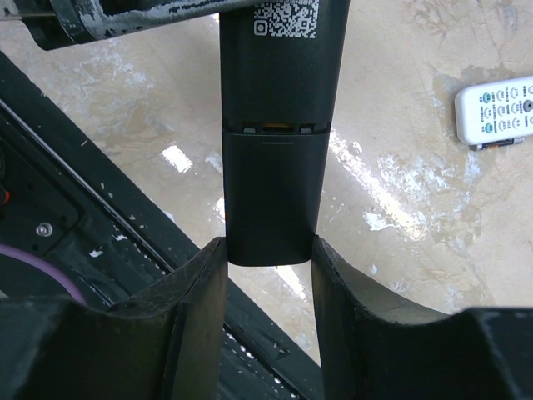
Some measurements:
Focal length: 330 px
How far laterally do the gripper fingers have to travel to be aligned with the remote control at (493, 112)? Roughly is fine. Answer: 186 mm right
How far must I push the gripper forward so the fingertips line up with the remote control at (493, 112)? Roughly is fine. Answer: 153 mm
